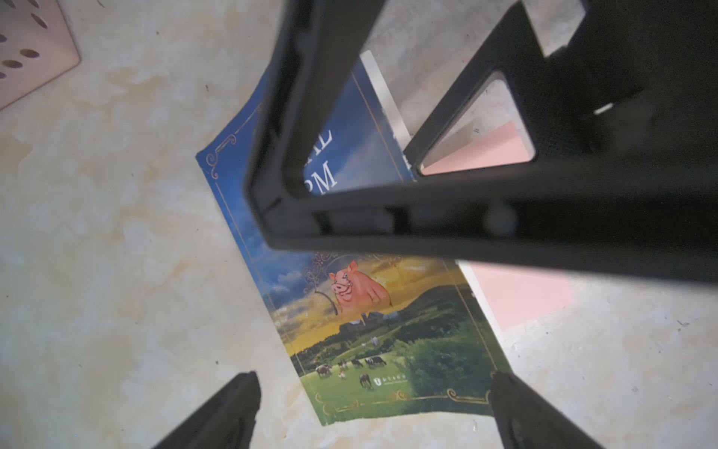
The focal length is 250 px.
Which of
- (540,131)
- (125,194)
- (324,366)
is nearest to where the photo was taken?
(540,131)

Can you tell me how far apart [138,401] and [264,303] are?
12.9 cm

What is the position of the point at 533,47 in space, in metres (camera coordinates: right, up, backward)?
(0.057, 0.058, -0.085)

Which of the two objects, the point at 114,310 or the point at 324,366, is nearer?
the point at 324,366

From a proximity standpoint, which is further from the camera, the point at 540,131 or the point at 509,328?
the point at 509,328

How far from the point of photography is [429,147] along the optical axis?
0.363ft

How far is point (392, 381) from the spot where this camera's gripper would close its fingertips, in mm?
66

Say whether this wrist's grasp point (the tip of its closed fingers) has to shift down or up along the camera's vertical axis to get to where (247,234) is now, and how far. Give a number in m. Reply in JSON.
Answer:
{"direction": "up", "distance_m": 0.049}

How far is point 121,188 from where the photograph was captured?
191mm

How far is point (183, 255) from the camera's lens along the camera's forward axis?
0.189 m

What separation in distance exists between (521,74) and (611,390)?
207 mm

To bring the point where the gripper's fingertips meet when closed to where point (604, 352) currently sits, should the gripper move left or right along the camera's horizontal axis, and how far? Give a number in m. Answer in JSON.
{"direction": "right", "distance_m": 0.163}

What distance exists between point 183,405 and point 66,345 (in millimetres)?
105

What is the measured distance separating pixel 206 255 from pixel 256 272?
0.044m

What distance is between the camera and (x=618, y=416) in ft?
0.558

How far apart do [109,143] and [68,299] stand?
11.8 cm

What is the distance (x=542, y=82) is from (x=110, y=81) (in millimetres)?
279

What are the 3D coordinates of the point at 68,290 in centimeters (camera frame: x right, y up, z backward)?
(-23.2, -4.3, -19.6)

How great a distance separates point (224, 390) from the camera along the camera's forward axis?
8.0 centimetres

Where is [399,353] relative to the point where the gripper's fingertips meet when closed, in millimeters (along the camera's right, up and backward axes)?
(20, -14, -48)

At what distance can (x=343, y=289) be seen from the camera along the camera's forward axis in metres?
0.150

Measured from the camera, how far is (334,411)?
0.176 metres

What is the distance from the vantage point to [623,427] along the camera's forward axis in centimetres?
17.0

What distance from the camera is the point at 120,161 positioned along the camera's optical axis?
0.190 meters

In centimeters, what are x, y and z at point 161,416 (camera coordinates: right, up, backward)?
(-15.7, -13.3, -19.3)

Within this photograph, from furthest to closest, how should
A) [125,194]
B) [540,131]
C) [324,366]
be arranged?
[125,194], [324,366], [540,131]
